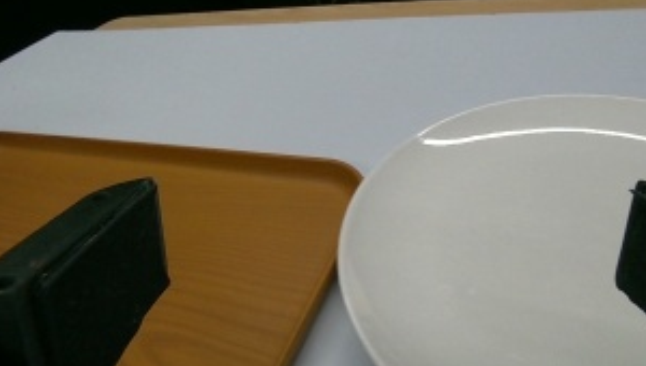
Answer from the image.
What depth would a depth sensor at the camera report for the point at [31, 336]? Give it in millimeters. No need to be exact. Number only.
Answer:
59
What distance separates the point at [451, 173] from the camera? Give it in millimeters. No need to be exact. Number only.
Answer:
246
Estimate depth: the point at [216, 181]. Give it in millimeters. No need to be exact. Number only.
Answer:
297
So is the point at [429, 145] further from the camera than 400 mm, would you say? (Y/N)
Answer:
N.
